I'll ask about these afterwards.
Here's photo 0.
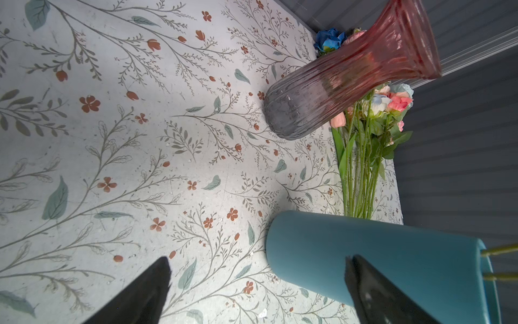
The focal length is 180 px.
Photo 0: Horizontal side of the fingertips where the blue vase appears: right
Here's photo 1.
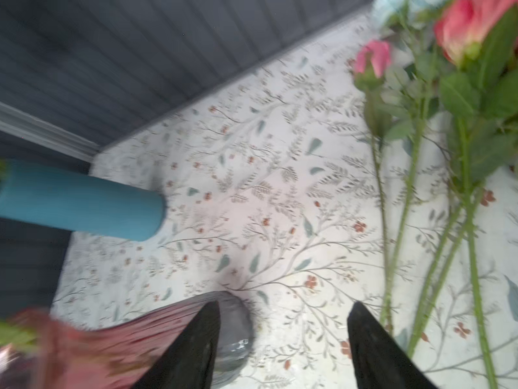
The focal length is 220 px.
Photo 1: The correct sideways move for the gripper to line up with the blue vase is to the left.
